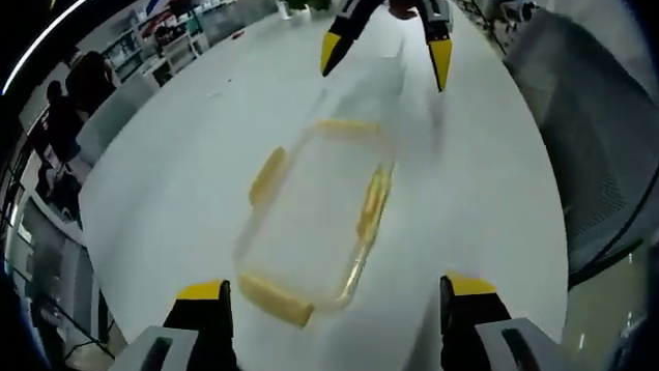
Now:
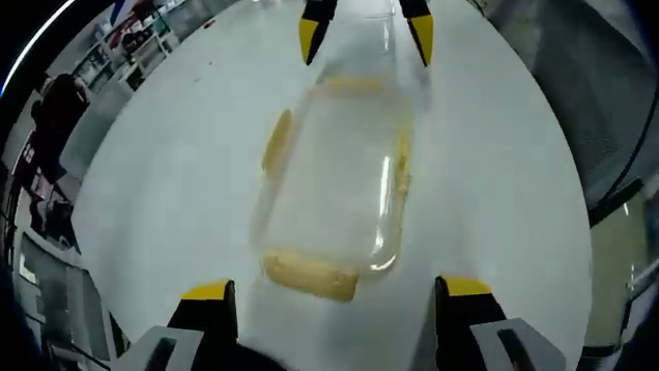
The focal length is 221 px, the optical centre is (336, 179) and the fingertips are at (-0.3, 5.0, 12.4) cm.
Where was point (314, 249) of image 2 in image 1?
[282, 277]
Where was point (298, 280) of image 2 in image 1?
[264, 301]
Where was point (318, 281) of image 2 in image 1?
[279, 305]
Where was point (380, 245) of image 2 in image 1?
[338, 284]
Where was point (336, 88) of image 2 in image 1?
[333, 130]
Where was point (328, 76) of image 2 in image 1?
[338, 110]
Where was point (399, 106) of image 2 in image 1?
[388, 153]
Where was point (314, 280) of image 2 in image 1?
[276, 304]
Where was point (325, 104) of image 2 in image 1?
[320, 143]
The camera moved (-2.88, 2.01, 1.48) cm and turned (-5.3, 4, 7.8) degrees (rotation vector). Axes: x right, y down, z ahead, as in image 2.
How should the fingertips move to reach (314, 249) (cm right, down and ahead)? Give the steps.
In image 1: (282, 277)
Lens distortion: too large to triangulate
Estimated depth: about 15.0 cm
Right of the camera: about -1.6 cm
Down from the camera: about 5.0 cm
Offset = (right, down, depth) - fingertips = (-1.6, 5.0, 15.0) - (-0.3, 5.0, 12.4) = (-1.3, 0.0, 2.6) cm
Between the fingers? no
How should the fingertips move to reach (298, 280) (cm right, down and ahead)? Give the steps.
In image 1: (264, 301)
Lens distortion: too large to triangulate
Estimated depth: about 13.5 cm
Right of the camera: about -2.5 cm
Down from the camera: about 6.7 cm
Offset = (right, down, depth) - fingertips = (-2.5, 6.7, 13.5) - (-0.3, 5.0, 12.4) = (-2.2, 1.7, 1.1) cm
Between the fingers? maybe
